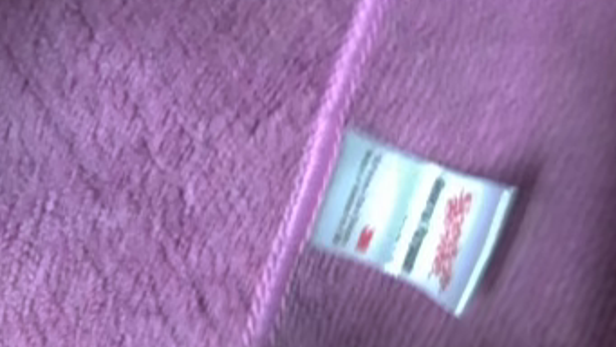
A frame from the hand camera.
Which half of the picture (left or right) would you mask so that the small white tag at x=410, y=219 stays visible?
left

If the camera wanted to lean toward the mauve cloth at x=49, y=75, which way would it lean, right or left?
left

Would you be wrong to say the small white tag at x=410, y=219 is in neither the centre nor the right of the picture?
yes

